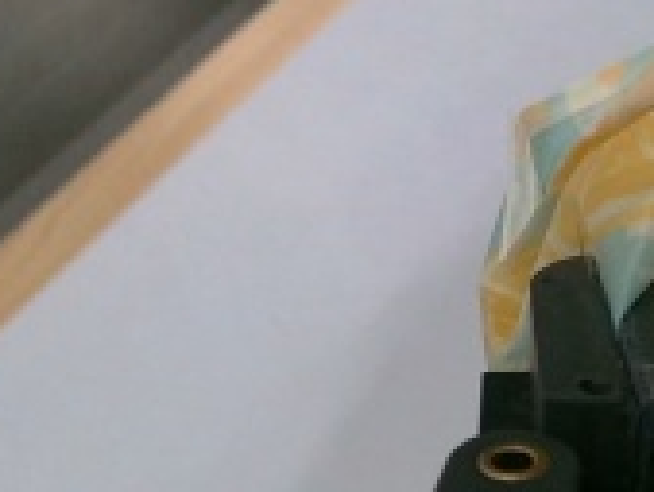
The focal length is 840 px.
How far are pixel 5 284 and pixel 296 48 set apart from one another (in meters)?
0.184

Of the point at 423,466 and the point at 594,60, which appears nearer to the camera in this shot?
the point at 423,466

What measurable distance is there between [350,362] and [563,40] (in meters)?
0.174

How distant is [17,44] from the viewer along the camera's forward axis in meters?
1.925

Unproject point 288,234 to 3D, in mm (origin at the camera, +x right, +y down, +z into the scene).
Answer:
(-14, -5, 359)

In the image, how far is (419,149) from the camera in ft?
1.174

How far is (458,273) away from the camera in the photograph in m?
0.308

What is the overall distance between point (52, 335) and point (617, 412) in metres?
0.335

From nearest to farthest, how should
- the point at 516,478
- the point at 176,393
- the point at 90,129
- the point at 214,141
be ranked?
the point at 516,478 < the point at 176,393 < the point at 214,141 < the point at 90,129

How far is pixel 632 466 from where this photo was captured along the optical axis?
0.077 m

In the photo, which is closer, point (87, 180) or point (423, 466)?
point (423, 466)

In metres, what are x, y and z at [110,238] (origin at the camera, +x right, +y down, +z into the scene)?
(-0.093, -0.003, 0.405)

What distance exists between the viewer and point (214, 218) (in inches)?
15.10

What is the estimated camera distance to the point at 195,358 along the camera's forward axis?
0.337 metres

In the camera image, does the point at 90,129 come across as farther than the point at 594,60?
Yes

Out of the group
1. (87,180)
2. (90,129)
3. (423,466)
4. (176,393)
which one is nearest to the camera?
(423,466)

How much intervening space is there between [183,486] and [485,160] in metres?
0.167

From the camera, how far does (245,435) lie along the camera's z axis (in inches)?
11.99

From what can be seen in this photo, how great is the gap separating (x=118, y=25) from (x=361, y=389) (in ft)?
5.399

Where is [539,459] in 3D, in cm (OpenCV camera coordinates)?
(1.8, 1.8, 7.0)

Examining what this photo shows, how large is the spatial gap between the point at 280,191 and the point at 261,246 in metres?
0.029

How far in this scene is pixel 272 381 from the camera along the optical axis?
31.4 cm

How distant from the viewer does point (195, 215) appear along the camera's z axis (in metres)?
0.391
